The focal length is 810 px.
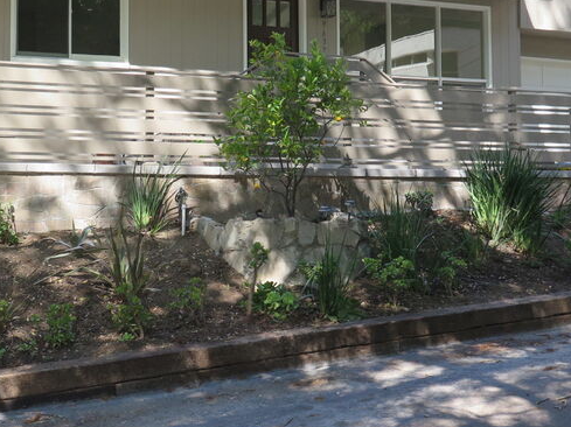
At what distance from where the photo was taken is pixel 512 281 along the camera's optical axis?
724 centimetres

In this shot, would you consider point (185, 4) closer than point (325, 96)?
No

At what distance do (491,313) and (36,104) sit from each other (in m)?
4.93

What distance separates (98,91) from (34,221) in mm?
1644

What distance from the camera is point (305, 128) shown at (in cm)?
721

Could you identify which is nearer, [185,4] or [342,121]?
[342,121]

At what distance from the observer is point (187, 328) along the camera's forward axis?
18.9ft

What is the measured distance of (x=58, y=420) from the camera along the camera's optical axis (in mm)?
4588

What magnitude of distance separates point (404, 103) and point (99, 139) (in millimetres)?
3634

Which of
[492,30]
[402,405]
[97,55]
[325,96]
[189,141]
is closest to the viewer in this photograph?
[402,405]

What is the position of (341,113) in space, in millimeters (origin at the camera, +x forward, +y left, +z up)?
(7220, -494, 893)

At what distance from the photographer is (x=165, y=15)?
10651 mm

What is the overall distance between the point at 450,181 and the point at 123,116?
3847 mm

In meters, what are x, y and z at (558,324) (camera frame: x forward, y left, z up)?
(6.62, -2.13, -0.86)

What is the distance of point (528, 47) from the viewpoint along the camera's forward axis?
13893mm

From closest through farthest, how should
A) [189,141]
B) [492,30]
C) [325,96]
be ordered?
[325,96] → [189,141] → [492,30]

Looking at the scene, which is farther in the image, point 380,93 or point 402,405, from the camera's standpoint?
point 380,93

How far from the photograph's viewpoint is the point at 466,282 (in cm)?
708

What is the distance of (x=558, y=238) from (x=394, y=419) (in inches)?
183

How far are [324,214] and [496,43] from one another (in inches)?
231

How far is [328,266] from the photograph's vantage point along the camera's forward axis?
628 cm

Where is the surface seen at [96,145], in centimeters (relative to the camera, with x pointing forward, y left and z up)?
(826, 197, 71)

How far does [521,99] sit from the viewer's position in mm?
10600
